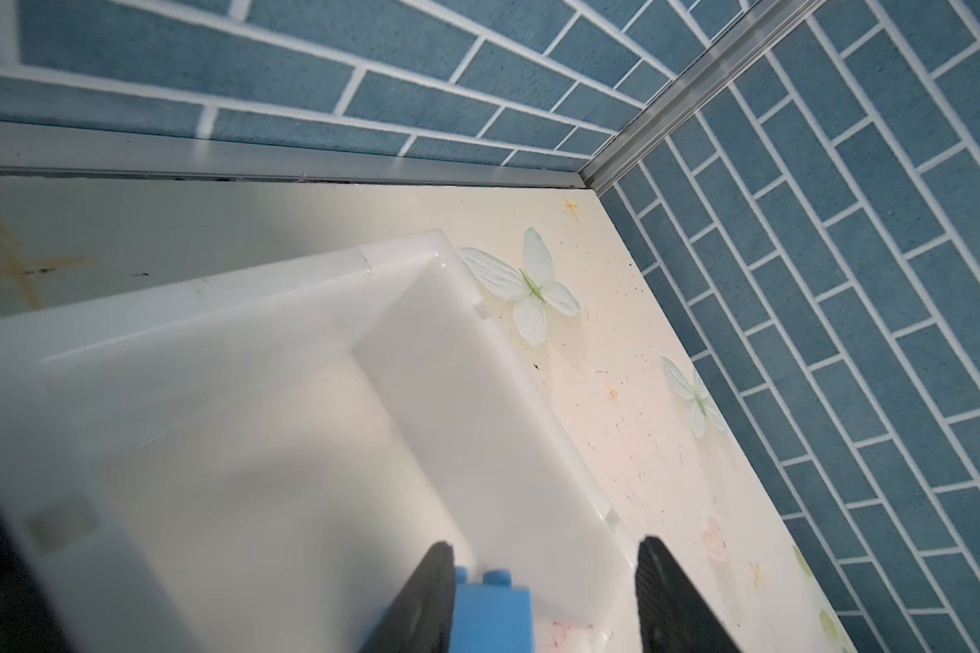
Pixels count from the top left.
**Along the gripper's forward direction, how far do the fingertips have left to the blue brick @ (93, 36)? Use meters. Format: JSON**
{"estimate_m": 0.115}

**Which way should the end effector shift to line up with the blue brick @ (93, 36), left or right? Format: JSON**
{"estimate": "left"}

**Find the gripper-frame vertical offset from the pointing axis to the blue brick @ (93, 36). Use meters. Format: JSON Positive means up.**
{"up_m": 0.104}

